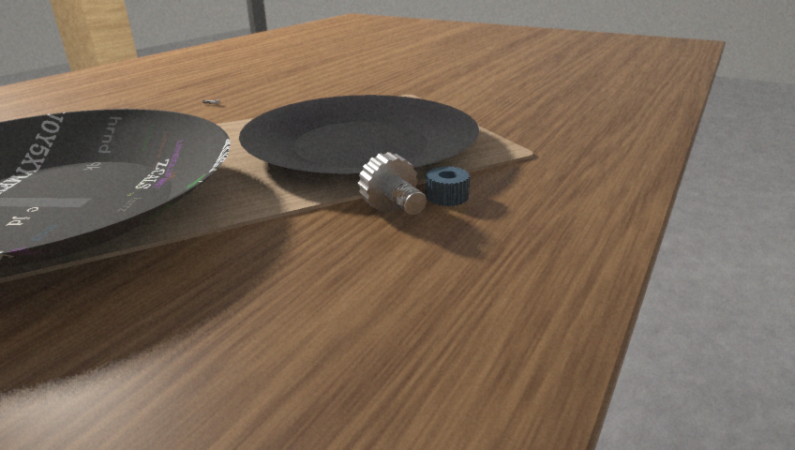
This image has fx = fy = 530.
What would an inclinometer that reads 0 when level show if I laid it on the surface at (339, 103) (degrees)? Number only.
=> 17
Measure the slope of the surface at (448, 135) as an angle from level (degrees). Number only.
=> 18
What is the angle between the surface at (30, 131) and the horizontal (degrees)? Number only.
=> 36
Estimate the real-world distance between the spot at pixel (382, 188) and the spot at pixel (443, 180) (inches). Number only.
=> 1.8
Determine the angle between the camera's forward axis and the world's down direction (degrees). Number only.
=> 61
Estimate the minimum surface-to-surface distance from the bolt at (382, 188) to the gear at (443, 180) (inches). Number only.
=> 0.4
